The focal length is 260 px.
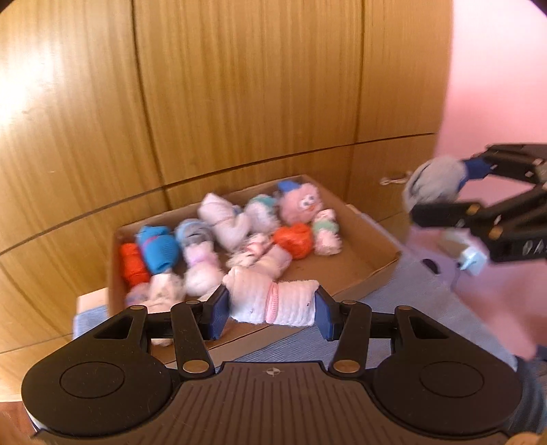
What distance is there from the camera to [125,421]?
0.04 meters

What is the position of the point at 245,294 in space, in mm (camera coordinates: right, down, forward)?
(-15, 32, 134)

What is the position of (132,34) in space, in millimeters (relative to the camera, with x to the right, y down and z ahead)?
(-171, -241, 205)

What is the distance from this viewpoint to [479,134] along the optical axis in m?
0.46

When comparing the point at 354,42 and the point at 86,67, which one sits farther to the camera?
the point at 354,42

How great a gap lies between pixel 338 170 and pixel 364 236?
0.20 m

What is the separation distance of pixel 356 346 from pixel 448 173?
151 mm

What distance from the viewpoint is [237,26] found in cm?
25.1

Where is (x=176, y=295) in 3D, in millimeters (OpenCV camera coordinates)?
(-106, 67, 261)

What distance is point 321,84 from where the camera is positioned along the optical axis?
0.35 metres

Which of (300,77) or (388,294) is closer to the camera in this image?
(388,294)

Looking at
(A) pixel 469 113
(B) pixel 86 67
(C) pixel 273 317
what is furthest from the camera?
(A) pixel 469 113

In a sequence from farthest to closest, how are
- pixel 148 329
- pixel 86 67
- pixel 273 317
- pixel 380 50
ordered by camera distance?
pixel 380 50 → pixel 86 67 → pixel 273 317 → pixel 148 329

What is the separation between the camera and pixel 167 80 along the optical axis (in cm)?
26.5

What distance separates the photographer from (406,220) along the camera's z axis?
2.424ft

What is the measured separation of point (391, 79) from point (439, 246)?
1.776ft

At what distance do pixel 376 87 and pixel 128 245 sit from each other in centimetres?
49.4

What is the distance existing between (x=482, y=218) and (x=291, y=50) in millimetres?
330

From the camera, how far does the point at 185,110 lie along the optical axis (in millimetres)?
301

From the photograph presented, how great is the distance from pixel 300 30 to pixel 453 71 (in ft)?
1.51

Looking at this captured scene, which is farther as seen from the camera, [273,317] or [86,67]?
[86,67]

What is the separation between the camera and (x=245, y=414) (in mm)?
45

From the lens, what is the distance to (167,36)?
8.91 inches
